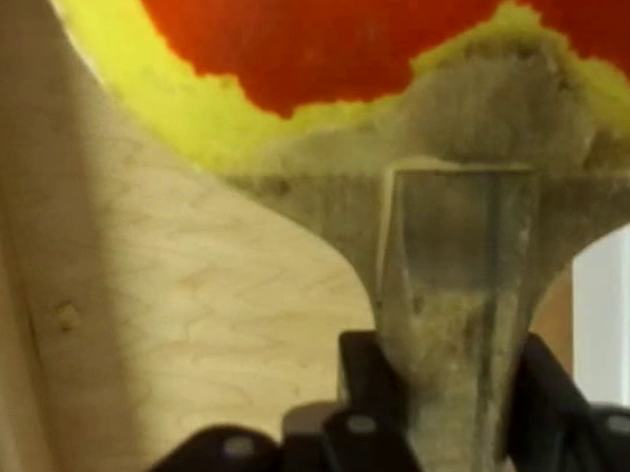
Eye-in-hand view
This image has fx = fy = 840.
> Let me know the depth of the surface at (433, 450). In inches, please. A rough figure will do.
The depth of the surface at (433, 450) is 6 in.
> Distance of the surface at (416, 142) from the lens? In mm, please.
Measured from the camera, the surface at (416, 142) is 135 mm away.
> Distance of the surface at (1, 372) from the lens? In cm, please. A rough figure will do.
From the viewpoint of this photo, the surface at (1, 372) is 33 cm away.
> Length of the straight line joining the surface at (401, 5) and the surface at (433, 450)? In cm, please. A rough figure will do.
From the surface at (401, 5) to the surface at (433, 450) it is 8 cm.
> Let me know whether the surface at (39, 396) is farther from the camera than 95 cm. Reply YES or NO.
NO
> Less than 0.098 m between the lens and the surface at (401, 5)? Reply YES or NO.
NO
